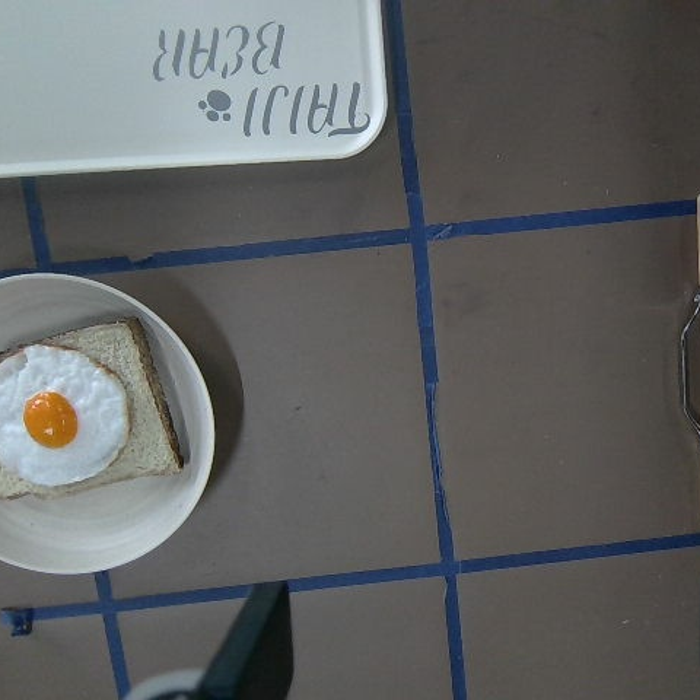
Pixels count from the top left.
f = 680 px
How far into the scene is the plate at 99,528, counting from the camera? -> 46.2 cm
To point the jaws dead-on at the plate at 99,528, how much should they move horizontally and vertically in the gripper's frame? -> Left 24.6 cm, then down 9.7 cm
